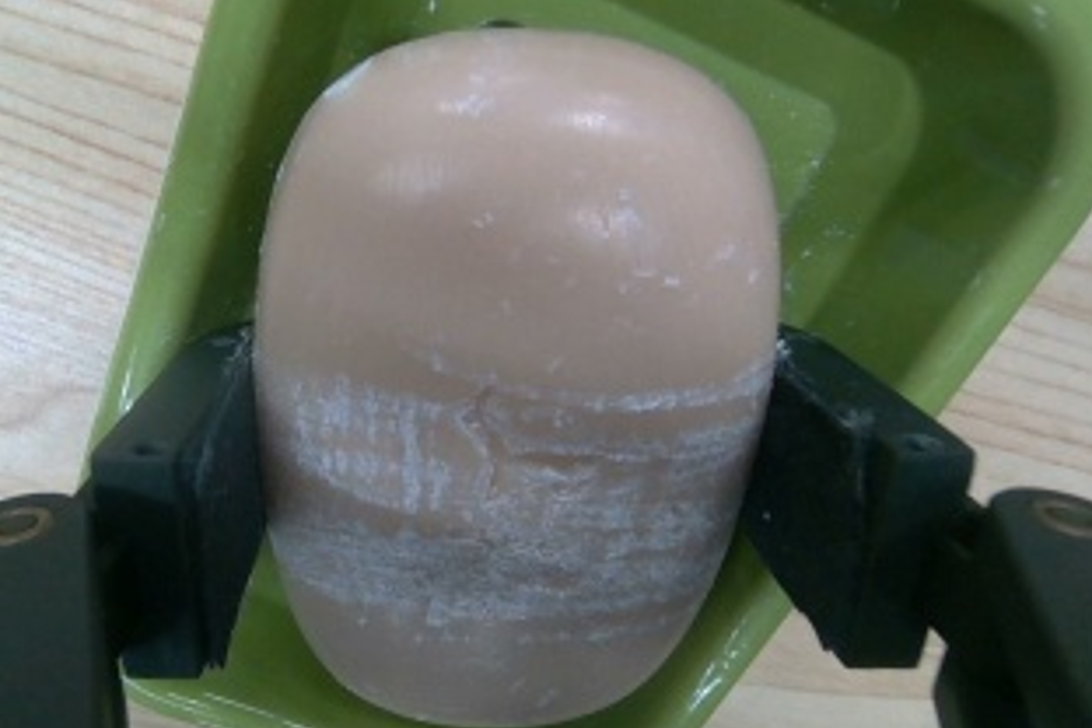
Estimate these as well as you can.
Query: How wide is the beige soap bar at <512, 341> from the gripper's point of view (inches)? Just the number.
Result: 2.0
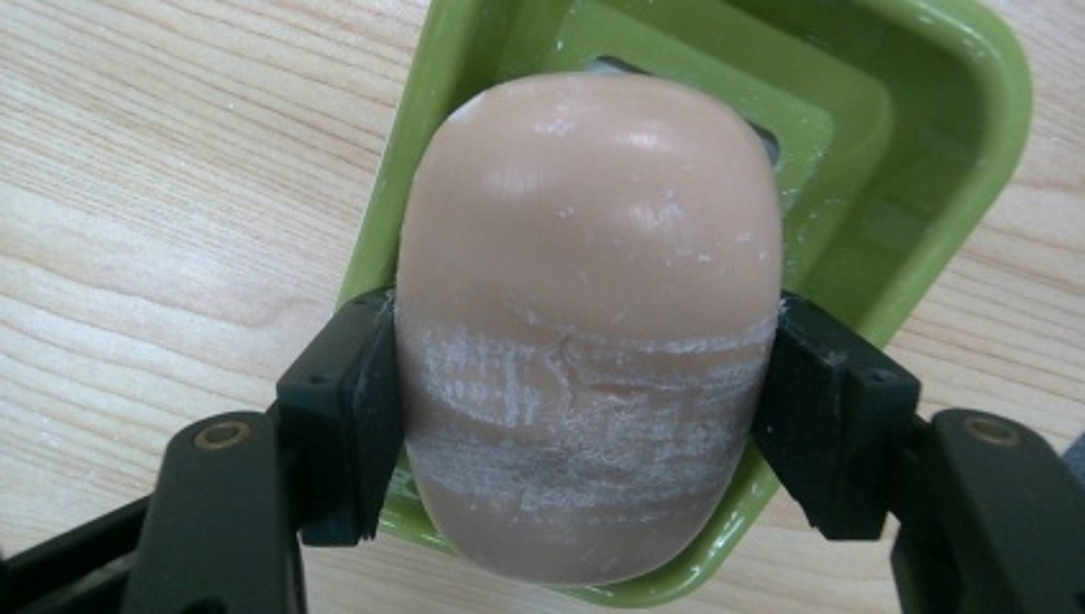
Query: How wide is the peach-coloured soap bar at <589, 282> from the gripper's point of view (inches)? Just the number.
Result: 2.1
